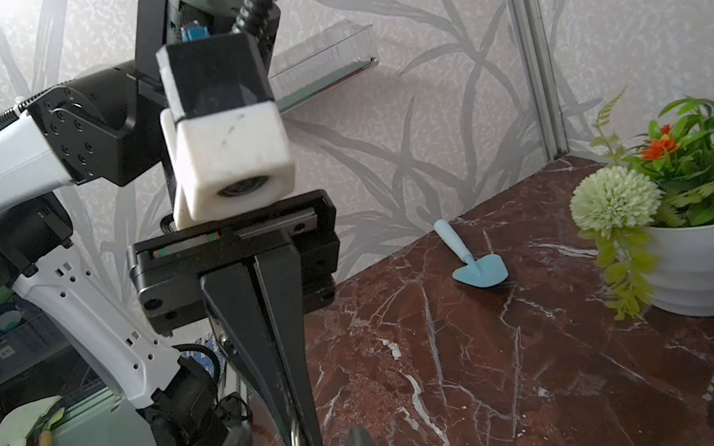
Operator: The spot at 591,191 and the spot at 98,107: which one is nearer to the camera? Use a full sentence.
Robot: In the depth comparison of the spot at 591,191 and the spot at 98,107, the closer one is the spot at 98,107.
Operator: I want to know how far the spot at 283,240 is from the camera. Report lengths in millimetres. Use a full sentence.
Robot: In this image, the depth of the spot at 283,240 is roughly 170 mm.
Operator: In this picture, how far from the camera is the spot at 254,223? Report lengths in millimetres. Use a full sentence.
Robot: The camera sees the spot at 254,223 at a depth of 179 mm.
